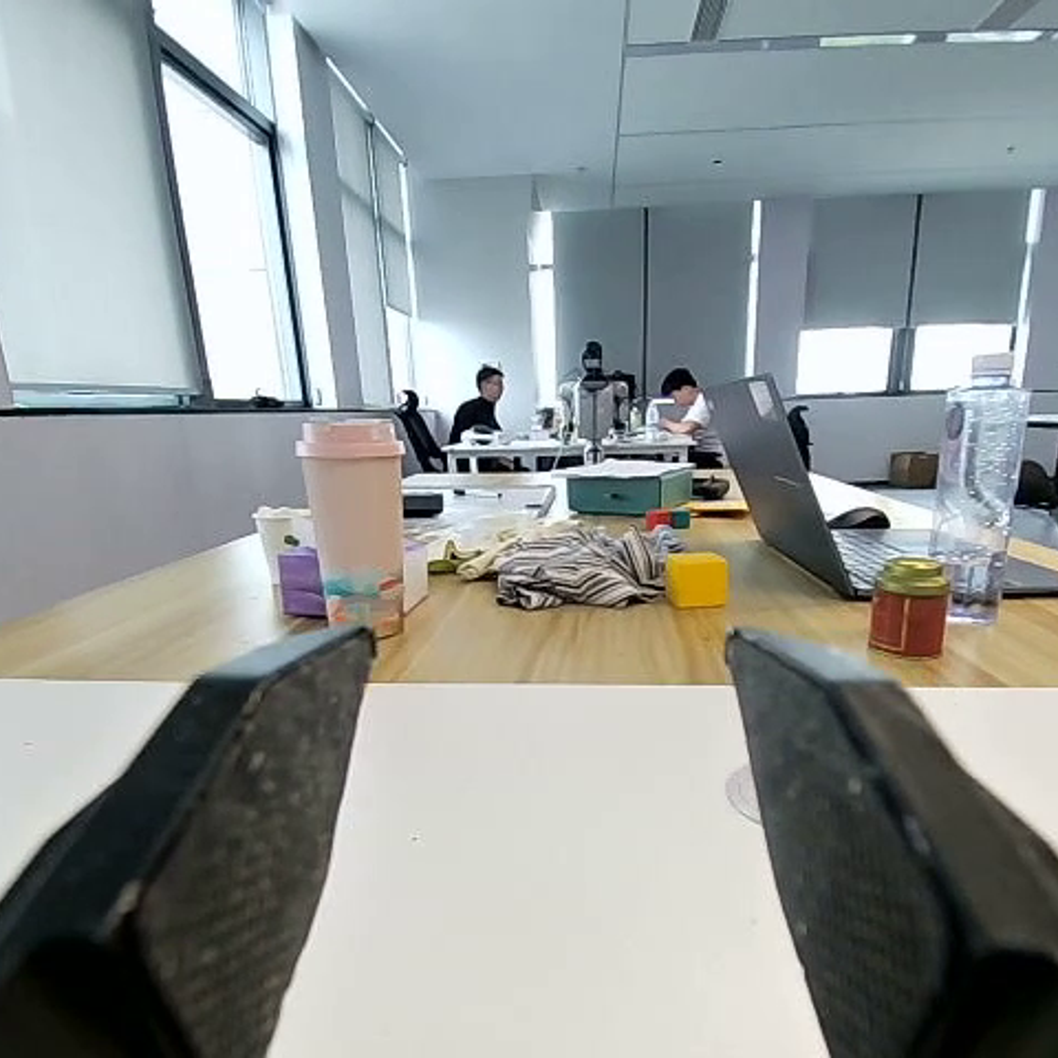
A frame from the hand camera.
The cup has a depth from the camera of 524 millimeters.
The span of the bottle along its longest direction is 210 millimeters.
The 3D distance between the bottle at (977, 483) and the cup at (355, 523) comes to 493 millimeters.
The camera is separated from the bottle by 531 millimeters.
